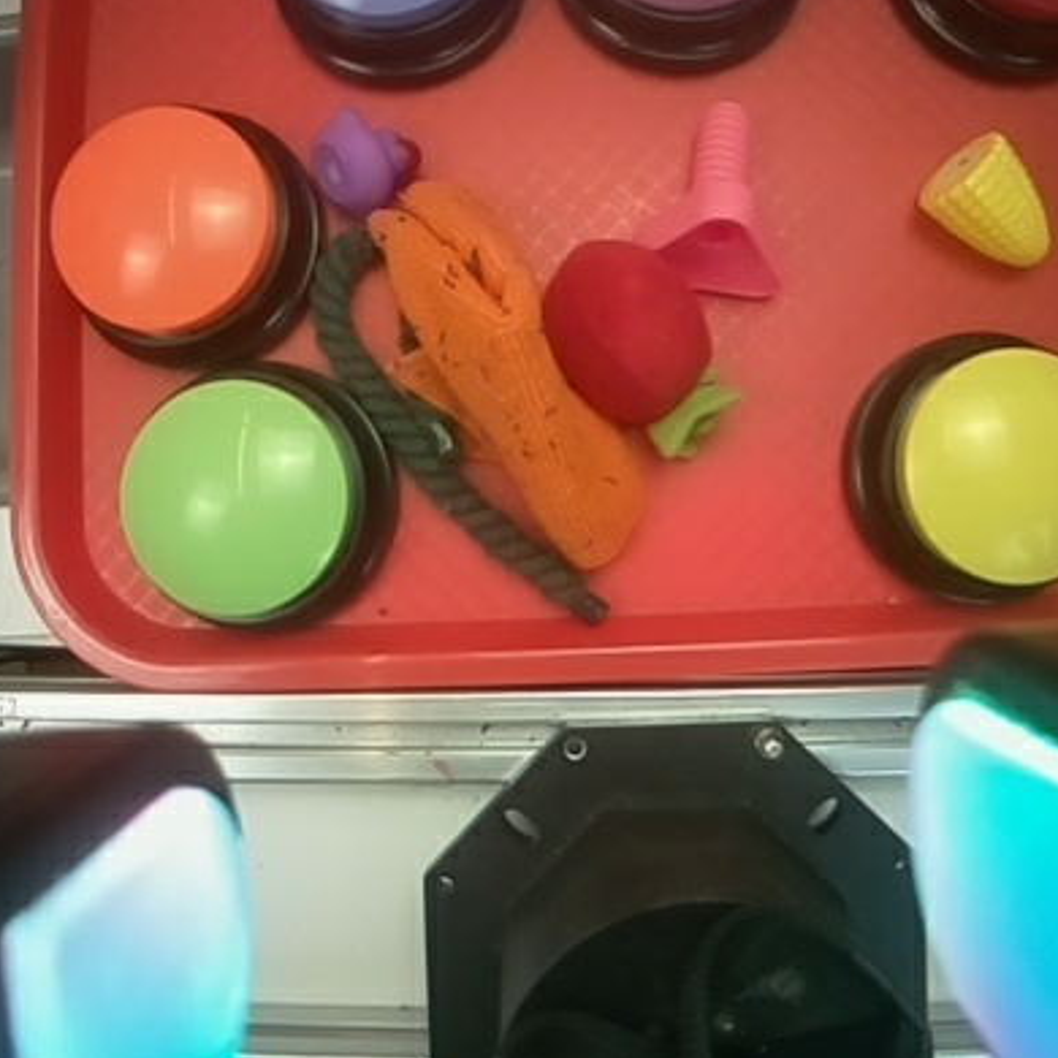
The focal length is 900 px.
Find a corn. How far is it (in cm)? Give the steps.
Location: (988, 202)
Edge pixels: (949, 158), (1038, 261)
Apparent size = sqrt((1038 - 949)**2 + (261 - 158)**2) = 136 px
Physical size ~ 4.4 cm
Depth = focal length * physical size / apparent size = 900 * 4.4 / 136 = 29.1 cm
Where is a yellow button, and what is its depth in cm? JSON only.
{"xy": [1013, 462], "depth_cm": 26.0}
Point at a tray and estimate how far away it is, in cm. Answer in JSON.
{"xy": [823, 120], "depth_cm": 30.3}
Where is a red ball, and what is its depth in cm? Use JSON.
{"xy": [625, 329], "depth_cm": 26.3}
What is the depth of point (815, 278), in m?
0.300
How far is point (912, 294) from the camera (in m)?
0.300
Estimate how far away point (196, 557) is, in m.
0.276
